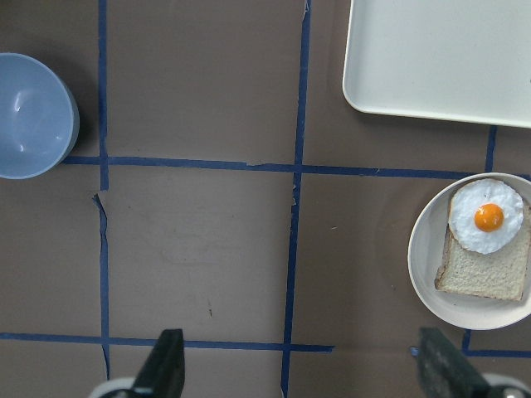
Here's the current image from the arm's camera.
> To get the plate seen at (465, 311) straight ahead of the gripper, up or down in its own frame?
down
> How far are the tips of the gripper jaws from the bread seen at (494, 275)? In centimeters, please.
42.9
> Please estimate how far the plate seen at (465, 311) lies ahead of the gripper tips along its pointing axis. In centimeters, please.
33.2
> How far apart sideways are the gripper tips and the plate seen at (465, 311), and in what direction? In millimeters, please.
right 244
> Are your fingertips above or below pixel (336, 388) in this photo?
above
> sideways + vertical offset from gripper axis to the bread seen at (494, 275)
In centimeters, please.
right 27.3, down 7.5
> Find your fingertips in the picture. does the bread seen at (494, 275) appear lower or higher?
higher
